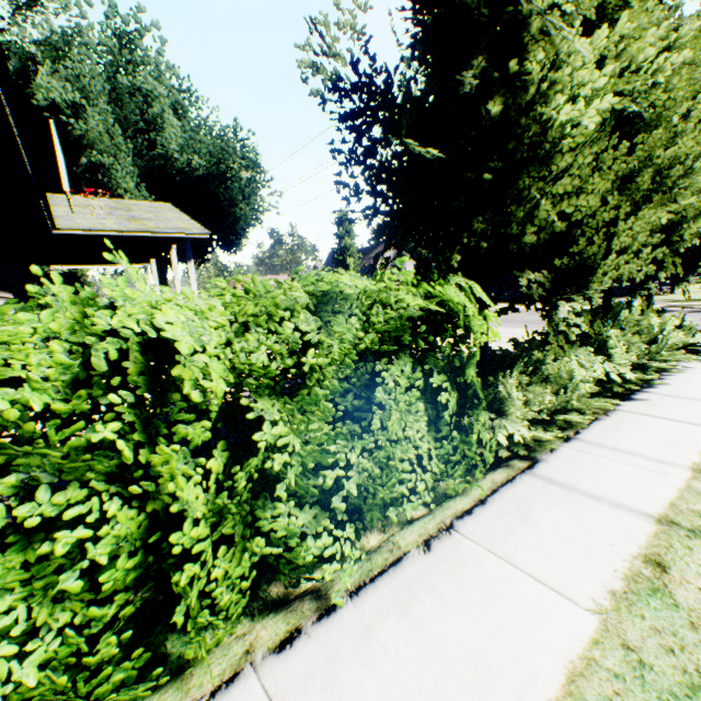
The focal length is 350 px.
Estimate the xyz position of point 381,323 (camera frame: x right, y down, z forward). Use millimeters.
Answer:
(229, -197, 2574)

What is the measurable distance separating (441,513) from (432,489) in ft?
0.95

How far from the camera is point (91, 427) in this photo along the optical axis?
161 cm

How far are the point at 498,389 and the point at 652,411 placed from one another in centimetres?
300

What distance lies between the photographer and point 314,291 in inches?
94.9

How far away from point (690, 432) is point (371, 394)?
463 cm

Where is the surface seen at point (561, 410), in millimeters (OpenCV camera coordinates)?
(3008, 852, 5000)

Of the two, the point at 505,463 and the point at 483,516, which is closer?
the point at 483,516

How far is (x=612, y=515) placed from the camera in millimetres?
3068

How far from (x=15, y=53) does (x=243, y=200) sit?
14.8 m

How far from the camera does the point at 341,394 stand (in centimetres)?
263

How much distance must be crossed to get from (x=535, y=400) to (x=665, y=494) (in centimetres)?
149

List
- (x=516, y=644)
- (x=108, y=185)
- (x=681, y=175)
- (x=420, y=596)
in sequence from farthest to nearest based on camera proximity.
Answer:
(x=108, y=185) → (x=681, y=175) → (x=420, y=596) → (x=516, y=644)

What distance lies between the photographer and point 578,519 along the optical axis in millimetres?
3045

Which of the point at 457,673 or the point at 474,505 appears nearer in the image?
the point at 457,673

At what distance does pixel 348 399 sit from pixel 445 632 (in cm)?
156

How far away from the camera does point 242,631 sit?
232cm

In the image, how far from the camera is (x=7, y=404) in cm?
131

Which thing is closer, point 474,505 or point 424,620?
point 424,620

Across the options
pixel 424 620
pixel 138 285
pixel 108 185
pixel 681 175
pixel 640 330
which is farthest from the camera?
pixel 108 185

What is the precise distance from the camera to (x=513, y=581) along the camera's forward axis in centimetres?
248

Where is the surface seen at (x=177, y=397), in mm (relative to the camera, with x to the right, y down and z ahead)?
(-910, 246, 1849)

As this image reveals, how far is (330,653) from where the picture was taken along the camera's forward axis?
2072mm
